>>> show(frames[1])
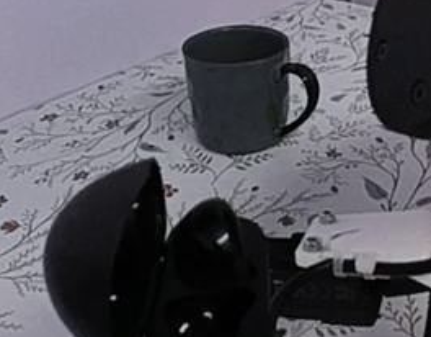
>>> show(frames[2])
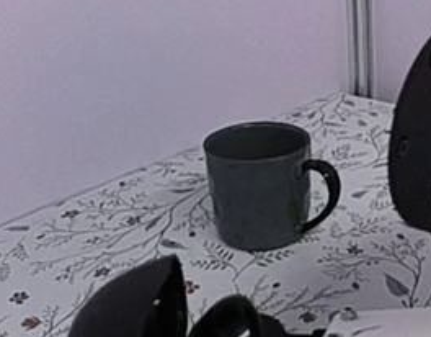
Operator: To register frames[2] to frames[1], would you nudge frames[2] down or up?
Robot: up
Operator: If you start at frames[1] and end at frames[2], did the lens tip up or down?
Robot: up
